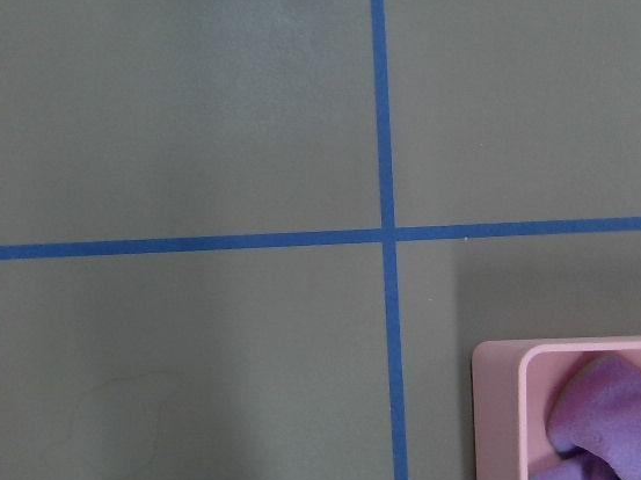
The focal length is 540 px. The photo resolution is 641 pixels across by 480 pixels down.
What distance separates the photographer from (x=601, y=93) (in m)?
0.410

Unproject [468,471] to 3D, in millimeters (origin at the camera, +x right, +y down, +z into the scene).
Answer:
(107, 167, 385)

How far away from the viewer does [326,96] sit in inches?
15.65

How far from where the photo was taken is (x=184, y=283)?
38.1 cm

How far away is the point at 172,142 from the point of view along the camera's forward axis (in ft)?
1.274

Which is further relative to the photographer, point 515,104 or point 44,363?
point 515,104

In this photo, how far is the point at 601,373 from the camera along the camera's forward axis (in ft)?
1.231

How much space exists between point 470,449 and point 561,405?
0.233ft

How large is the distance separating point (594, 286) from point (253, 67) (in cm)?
29.9

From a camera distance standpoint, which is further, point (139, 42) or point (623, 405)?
point (139, 42)

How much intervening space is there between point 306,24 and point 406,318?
0.749ft

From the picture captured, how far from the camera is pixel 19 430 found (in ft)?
1.202

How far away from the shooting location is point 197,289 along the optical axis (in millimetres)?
381

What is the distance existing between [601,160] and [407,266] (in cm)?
16.6

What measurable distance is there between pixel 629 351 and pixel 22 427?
17.28 inches

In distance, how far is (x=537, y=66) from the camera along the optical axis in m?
0.409

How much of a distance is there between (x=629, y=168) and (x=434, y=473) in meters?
0.268

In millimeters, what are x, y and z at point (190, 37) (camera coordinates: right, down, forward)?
(-95, -149, 395)

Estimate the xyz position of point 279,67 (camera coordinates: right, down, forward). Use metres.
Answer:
(-0.030, -0.127, 0.397)

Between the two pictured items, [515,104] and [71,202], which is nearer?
[71,202]

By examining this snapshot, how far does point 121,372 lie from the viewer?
0.374 m
